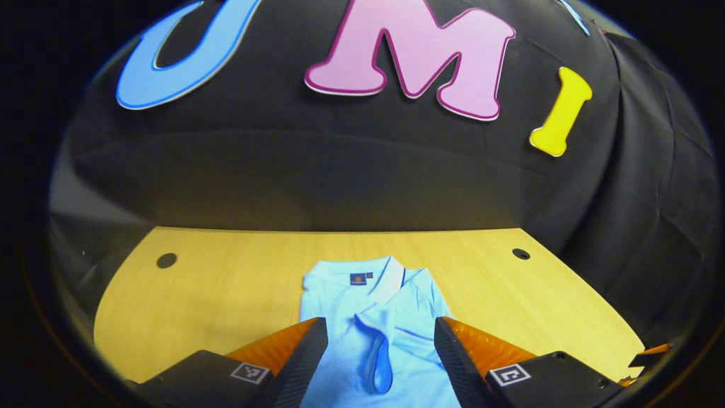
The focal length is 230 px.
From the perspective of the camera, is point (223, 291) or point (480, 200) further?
point (480, 200)

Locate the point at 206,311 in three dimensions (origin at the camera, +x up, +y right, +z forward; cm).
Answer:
(-16.9, -23.9, 24.0)

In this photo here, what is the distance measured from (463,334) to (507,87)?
464 millimetres

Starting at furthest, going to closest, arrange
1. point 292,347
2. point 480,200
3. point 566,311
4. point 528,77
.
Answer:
point 480,200, point 528,77, point 566,311, point 292,347

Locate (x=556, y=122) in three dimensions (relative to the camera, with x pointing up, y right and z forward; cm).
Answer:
(24.7, 45.9, 36.9)

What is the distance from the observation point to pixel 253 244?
0.415 meters

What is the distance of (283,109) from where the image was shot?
0.982ft

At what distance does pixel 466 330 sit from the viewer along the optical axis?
0.347 ft

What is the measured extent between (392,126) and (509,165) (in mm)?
297

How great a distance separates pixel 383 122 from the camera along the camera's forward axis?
343 millimetres

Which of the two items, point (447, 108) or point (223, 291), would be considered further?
point (447, 108)

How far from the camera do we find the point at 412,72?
29.2cm

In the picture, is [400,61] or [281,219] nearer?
[400,61]

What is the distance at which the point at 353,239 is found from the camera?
470 mm

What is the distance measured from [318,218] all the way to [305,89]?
0.910 ft

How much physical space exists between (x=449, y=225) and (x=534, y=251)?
26.0 centimetres

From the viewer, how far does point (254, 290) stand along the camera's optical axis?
0.302m

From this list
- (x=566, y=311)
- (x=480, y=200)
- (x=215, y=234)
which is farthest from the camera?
(x=480, y=200)

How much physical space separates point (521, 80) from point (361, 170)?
39.5 cm

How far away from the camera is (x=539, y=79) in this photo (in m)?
0.302

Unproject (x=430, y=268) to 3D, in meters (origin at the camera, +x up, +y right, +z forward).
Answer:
(-0.137, 0.125, 0.398)

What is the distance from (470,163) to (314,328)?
0.426 metres

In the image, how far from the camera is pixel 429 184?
1.431ft
